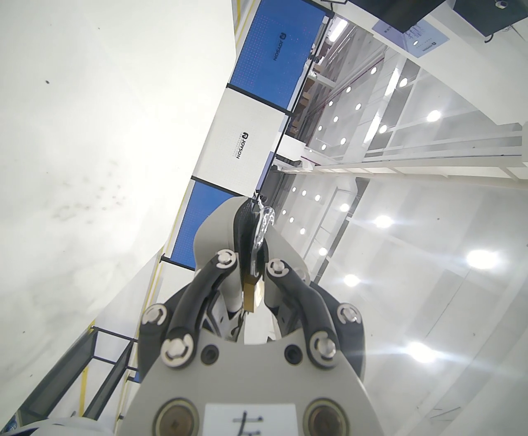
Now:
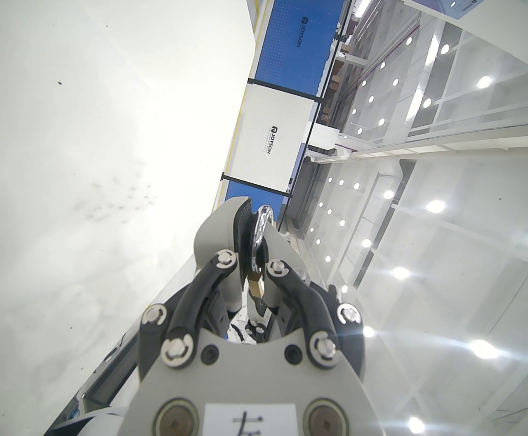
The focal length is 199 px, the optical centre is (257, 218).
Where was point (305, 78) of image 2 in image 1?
[279, 90]
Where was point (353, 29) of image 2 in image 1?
[326, 52]
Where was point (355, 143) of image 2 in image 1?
[318, 157]
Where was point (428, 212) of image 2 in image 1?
[377, 226]
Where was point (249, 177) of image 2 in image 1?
[217, 180]
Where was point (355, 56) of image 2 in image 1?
[325, 77]
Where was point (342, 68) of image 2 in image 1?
[312, 87]
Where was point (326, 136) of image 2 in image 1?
[293, 148]
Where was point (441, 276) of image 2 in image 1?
[386, 284]
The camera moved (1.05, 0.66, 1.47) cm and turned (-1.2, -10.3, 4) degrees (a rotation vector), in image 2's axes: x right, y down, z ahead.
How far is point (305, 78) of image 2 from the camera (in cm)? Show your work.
In image 1: (279, 90)
Lens distortion: small
Without the rotation = (279, 90) rotated by (1.2, 10.3, -4) degrees = (307, 77)
Disparity in x = 307 - 305 = 2 px, too small to triangulate
Depth ≈ 259.0 cm
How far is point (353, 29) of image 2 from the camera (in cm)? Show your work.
In image 1: (326, 52)
Lens distortion: too large to triangulate
Depth ≈ 1071.6 cm
